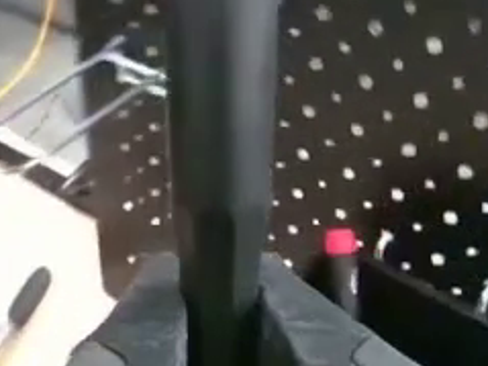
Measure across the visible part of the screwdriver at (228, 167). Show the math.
Real size ≈ 1.3 cm
Edges: (172, 167), (270, 167)
Size in pixels = 270 - 172 = 98 px
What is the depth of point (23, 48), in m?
2.92
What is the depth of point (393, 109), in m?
0.29
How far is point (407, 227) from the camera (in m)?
0.32
